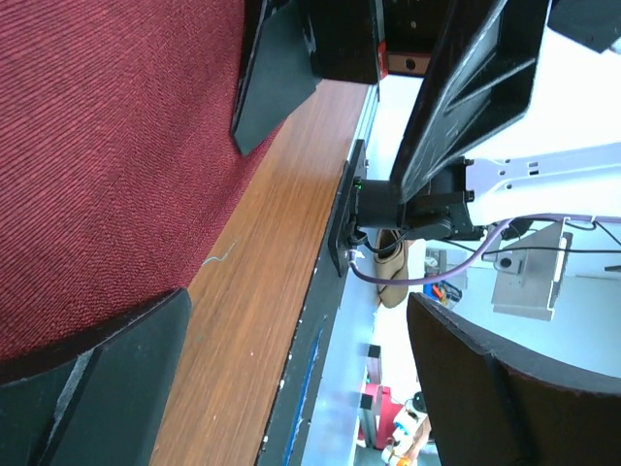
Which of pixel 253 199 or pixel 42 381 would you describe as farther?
pixel 253 199

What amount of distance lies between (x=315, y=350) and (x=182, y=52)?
31.2cm

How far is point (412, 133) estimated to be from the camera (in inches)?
5.20

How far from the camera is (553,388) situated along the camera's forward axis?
6.0cm

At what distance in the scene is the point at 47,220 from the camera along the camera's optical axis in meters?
0.100

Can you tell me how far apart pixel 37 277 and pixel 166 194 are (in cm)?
5.7

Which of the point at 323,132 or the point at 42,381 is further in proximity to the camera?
the point at 323,132

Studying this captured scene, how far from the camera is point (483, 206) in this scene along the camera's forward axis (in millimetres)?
401

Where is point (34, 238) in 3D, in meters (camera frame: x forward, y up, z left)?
(0.097, -0.001, 0.073)

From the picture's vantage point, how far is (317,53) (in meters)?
0.215

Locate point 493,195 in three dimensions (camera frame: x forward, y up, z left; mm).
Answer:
(394, 42, -185)

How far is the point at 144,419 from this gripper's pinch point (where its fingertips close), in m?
0.064

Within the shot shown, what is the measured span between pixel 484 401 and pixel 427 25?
0.570ft

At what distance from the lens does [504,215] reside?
402 millimetres

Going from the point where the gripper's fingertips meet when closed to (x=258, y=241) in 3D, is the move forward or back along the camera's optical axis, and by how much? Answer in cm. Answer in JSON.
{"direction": "forward", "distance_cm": 9.2}

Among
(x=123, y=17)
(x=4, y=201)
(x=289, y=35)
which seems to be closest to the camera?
(x=4, y=201)

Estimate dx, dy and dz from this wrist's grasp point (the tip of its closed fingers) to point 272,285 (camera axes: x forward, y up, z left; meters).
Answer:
(0.123, -0.011, 0.024)

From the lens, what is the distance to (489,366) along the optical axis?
0.080 metres

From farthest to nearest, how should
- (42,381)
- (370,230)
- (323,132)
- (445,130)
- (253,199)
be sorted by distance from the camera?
(370,230), (323,132), (253,199), (445,130), (42,381)

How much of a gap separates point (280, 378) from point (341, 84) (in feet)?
1.008

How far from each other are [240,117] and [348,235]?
0.953 ft

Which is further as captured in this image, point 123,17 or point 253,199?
point 253,199

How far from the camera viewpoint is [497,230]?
43.2 centimetres

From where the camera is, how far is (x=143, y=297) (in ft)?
0.452

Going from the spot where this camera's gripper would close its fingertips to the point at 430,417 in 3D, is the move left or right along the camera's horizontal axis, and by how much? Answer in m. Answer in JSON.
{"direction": "right", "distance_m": 0.045}

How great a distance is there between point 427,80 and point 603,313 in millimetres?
2583

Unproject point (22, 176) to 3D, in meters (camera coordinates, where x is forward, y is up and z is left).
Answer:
(0.093, 0.015, 0.073)
